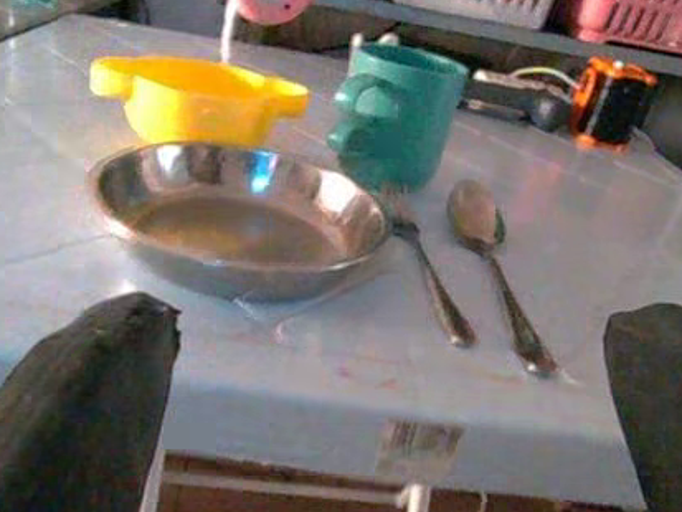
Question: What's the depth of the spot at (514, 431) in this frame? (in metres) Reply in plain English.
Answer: The range from the camera to the spot at (514, 431) is 0.284 metres.

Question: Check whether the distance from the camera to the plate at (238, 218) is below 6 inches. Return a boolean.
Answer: False

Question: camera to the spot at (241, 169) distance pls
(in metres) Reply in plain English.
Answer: The spot at (241, 169) appears at a camera distance of 0.427 metres.

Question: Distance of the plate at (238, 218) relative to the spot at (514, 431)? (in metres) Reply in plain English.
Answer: A straight line from the spot at (514, 431) to the plate at (238, 218) would be 0.200 metres long.

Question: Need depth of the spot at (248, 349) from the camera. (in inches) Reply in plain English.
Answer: In this image, the depth of the spot at (248, 349) is roughly 11.5 inches.

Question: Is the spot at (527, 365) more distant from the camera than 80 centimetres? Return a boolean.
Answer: False

